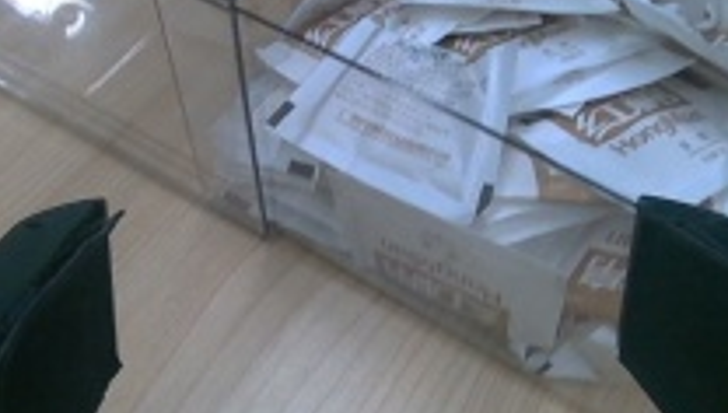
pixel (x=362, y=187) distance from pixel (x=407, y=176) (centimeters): 1.3
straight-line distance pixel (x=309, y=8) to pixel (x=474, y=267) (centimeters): 10.3
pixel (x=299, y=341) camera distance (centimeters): 24.0
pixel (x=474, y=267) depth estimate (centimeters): 20.8
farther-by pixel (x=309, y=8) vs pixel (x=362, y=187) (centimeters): 4.1
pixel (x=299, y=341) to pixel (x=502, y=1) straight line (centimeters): 12.2
